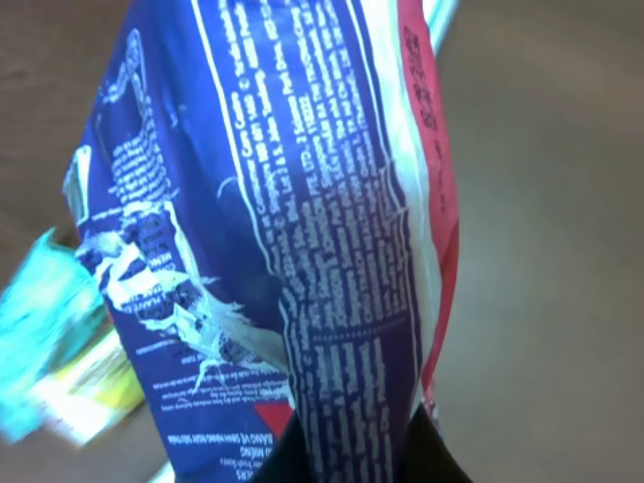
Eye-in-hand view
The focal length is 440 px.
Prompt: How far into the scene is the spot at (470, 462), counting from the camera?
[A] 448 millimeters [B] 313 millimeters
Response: [B] 313 millimeters

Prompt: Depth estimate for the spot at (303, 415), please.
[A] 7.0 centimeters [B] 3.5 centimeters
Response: [A] 7.0 centimeters

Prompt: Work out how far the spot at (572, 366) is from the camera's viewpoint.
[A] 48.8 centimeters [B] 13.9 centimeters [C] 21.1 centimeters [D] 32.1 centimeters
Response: [D] 32.1 centimeters

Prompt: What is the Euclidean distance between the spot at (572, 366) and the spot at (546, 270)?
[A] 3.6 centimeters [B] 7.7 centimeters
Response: [B] 7.7 centimeters

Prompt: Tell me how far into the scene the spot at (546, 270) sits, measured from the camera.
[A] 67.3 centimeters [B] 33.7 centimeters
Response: [B] 33.7 centimeters

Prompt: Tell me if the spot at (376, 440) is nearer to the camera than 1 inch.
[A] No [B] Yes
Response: [A] No

